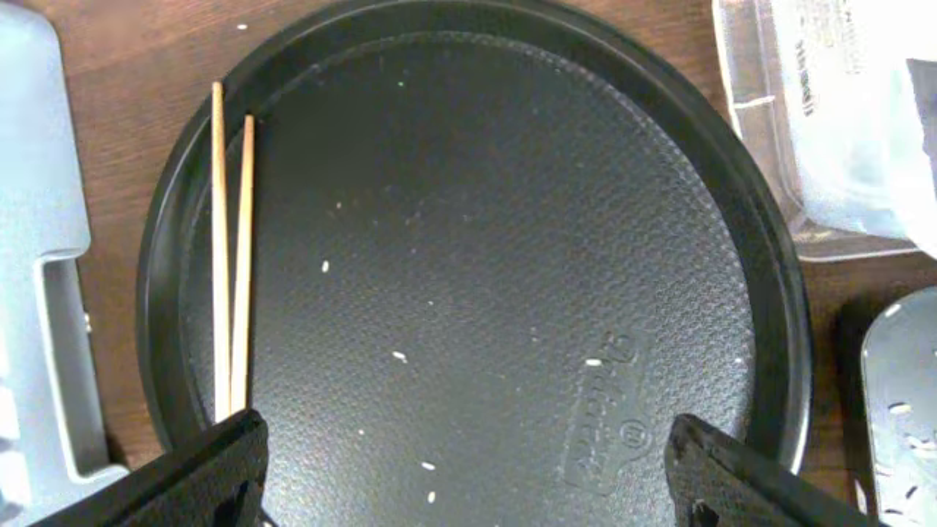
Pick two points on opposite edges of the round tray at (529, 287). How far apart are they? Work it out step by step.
Physical span ≈ 27.7 cm
Edges: (254, 266), (796, 260)
Span in the image = √((796 − 254)² + (266 − 260)²) = 542 px
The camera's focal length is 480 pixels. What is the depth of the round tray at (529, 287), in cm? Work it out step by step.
Distance = focal length × physical span / span in the image = 480 × 27.7 / 542 = 24.5 cm
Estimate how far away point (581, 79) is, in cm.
22.2
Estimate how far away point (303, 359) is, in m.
0.282
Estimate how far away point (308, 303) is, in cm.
27.8
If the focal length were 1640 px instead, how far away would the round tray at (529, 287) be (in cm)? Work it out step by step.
Distance = focal length × physical span / span in the image = 1640 × 27.7 / 542 = 83.8 cm
